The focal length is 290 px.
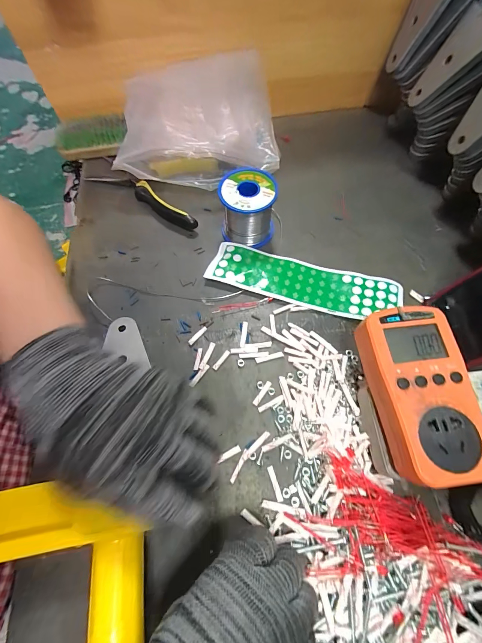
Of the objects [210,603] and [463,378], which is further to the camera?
[463,378]

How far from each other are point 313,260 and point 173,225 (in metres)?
0.187

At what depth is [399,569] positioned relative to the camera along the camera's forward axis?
8.48 inches

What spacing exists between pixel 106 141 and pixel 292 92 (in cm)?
29.3

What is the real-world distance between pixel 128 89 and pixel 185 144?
0.513 ft

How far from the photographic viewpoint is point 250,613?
0.508 ft

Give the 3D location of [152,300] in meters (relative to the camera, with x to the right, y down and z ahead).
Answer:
(-0.102, -0.024, 0.334)

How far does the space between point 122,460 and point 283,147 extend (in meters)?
0.477

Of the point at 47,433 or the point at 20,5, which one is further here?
the point at 20,5

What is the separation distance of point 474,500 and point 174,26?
2.039 ft

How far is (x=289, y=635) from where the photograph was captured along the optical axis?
0.160m

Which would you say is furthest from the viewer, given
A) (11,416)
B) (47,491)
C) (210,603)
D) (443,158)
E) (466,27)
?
(443,158)

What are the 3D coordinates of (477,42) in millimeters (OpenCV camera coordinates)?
(255, -301, 308)

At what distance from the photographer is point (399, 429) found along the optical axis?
0.207 metres

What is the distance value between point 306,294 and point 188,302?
13.5 centimetres

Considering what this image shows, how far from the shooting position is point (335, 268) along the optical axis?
1.139 ft

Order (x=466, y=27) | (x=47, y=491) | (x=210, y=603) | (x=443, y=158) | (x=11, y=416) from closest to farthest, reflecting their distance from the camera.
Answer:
(x=210, y=603) → (x=47, y=491) → (x=11, y=416) → (x=466, y=27) → (x=443, y=158)

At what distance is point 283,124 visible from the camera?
478mm

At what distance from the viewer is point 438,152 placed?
41.2 centimetres

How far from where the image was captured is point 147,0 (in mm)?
353

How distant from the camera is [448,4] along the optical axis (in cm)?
33.1

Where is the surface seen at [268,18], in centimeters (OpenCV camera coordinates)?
(3.4, -37.7, 35.8)

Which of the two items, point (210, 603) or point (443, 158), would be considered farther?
point (443, 158)
